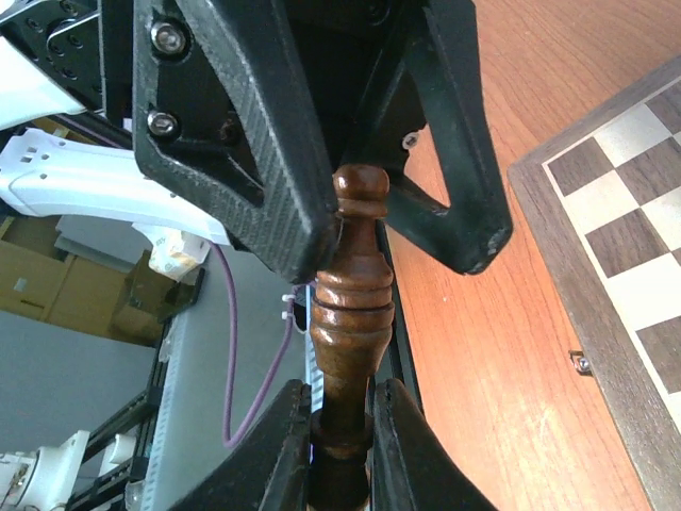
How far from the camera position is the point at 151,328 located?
3.327m

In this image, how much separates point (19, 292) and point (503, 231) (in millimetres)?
3921

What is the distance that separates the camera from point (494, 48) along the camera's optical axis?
405mm

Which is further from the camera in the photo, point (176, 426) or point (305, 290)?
point (176, 426)

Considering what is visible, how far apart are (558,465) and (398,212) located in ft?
0.635

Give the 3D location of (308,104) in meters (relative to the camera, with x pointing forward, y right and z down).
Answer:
(0.072, -0.006, -0.026)

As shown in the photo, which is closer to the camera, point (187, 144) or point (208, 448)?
point (187, 144)

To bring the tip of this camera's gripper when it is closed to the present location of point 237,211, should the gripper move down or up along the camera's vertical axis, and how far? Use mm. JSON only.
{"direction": "up", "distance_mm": 41}

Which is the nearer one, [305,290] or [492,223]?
[492,223]

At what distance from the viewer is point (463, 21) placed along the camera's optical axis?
4.21 inches

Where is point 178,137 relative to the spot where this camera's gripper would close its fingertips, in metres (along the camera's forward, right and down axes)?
(0.010, -0.043, -0.062)

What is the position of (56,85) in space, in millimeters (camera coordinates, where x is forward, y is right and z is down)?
(215, -148, -88)

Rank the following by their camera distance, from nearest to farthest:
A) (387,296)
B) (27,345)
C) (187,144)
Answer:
(387,296) < (187,144) < (27,345)

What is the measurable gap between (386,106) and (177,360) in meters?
0.684

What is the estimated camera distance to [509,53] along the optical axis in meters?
0.385

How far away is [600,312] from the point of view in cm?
21.4

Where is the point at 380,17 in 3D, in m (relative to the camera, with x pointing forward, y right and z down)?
(0.115, 0.011, -0.066)

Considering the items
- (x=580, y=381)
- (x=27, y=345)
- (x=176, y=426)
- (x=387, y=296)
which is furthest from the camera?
(x=27, y=345)

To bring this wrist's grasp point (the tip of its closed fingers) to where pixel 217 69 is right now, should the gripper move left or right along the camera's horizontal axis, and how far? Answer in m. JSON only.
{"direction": "left", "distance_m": 0.025}

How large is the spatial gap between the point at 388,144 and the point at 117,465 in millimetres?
762

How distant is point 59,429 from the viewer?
2763 millimetres

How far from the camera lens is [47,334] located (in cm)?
304.4

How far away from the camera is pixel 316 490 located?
0.082 metres

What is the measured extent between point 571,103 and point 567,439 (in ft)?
0.771

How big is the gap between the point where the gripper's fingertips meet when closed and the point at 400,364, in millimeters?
249

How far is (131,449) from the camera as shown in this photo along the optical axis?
0.682m

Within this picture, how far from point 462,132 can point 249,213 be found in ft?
0.160
